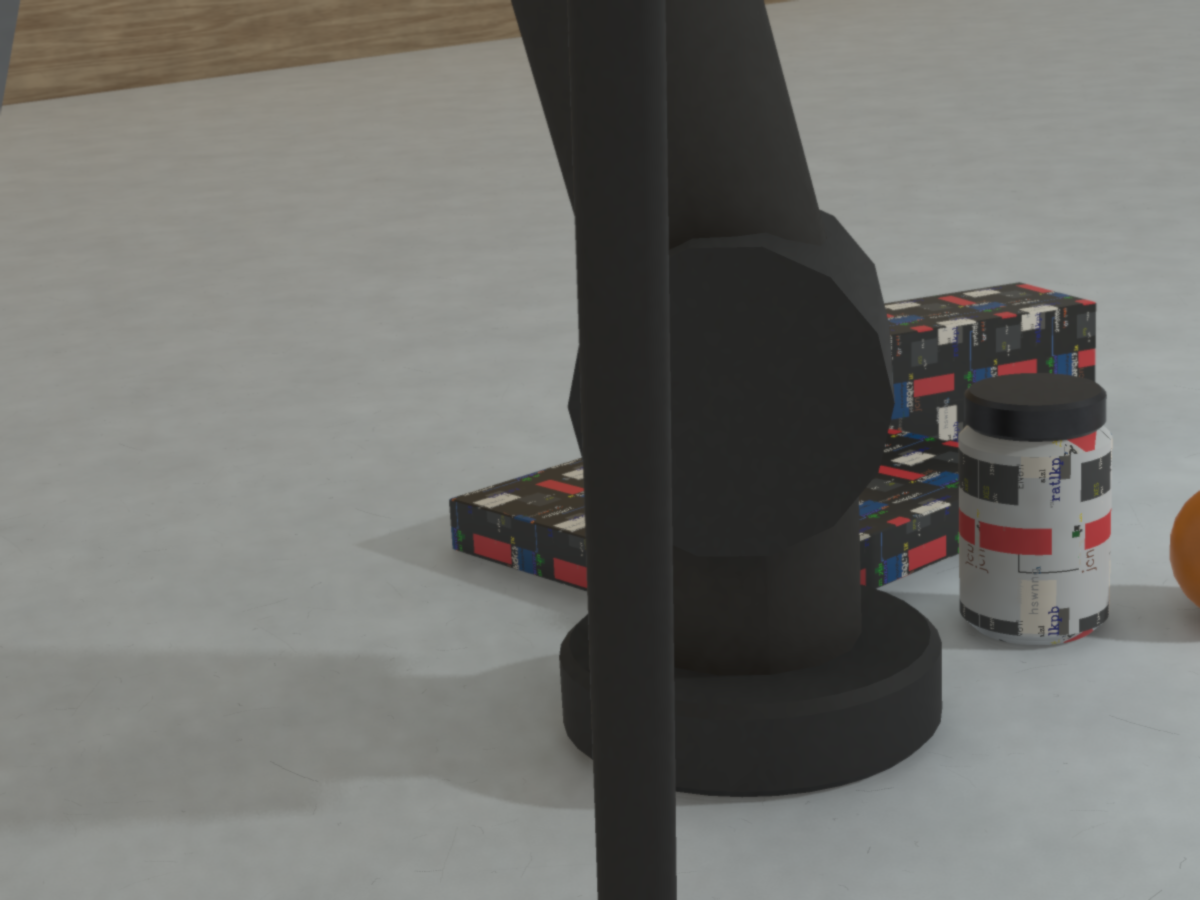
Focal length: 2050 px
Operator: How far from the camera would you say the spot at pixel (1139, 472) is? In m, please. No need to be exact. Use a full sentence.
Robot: From the lens, the spot at pixel (1139, 472) is about 1.06 meters away.
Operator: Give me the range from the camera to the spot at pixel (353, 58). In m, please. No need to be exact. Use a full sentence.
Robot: The spot at pixel (353, 58) has a depth from the camera of 3.72 meters.
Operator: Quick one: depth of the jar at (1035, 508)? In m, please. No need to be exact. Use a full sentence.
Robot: The picture puts the jar at (1035, 508) at a depth of 0.82 meters.
